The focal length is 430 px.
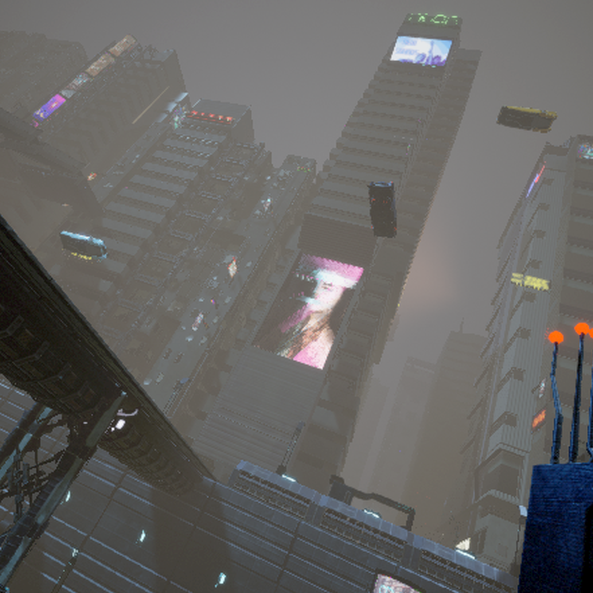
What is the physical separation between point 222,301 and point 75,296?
17214 millimetres

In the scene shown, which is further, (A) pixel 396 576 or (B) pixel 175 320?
(B) pixel 175 320

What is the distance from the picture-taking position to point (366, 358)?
50.2 metres

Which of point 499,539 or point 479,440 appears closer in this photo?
point 499,539

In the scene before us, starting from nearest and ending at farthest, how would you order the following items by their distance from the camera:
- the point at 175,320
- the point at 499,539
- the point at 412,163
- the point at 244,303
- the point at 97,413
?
the point at 97,413 < the point at 499,539 < the point at 175,320 < the point at 244,303 < the point at 412,163

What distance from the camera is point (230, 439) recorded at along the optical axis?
40.0 m

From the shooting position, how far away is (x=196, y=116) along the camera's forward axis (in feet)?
227

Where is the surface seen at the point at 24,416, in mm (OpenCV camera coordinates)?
(-10789, 4743, 16176)

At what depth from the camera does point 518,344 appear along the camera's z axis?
5440 cm

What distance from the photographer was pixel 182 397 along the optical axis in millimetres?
45582

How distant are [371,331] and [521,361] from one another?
18.9 meters

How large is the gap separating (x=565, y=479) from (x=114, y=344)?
5238cm

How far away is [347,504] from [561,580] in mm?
28243

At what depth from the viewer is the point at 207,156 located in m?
64.6

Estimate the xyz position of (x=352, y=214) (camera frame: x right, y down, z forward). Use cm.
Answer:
(662, -981, 5331)

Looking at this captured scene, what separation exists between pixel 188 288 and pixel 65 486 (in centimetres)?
3922

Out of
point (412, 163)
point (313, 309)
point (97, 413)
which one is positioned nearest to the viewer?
point (97, 413)

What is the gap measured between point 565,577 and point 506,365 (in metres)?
60.4

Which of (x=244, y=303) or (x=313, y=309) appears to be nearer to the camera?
(x=244, y=303)

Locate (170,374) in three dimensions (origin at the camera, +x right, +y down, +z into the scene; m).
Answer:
(-14.03, 8.62, 46.11)

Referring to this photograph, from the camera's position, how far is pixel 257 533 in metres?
25.3

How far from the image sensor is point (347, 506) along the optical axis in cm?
2699

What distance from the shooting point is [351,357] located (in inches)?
1915
